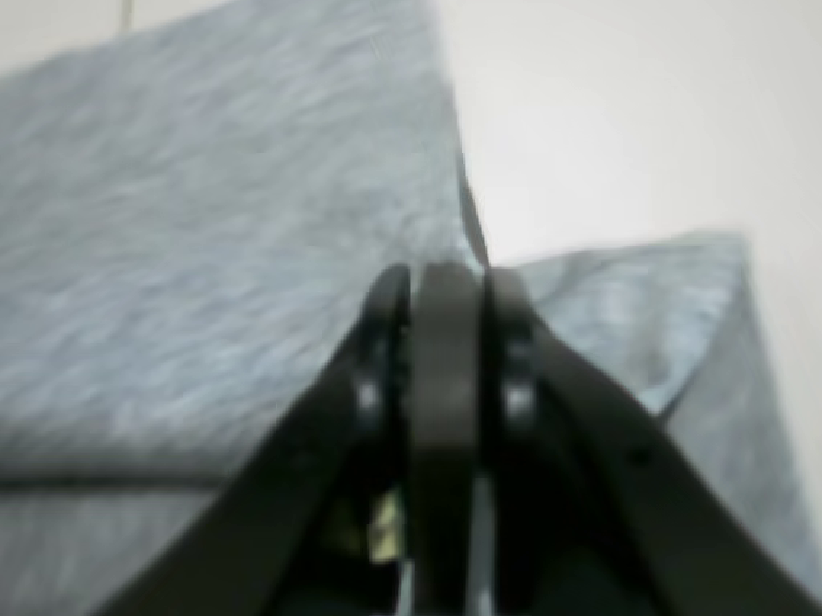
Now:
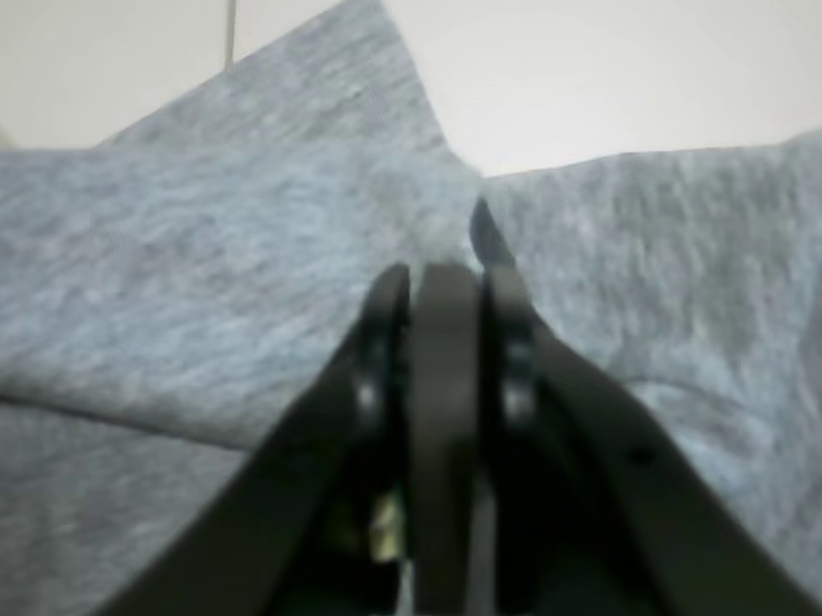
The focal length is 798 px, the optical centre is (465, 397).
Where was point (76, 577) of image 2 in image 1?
out of view
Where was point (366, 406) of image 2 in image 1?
on the gripper
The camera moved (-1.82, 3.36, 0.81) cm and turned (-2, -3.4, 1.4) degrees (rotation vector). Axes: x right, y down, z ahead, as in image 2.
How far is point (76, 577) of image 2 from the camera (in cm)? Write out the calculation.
In image 1: out of view, so can't triangulate
Depth by eye: about 17.5 cm
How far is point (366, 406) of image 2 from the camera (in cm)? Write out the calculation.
In image 1: it moves with the camera, so can't triangulate
Depth by eye: about 8.9 cm
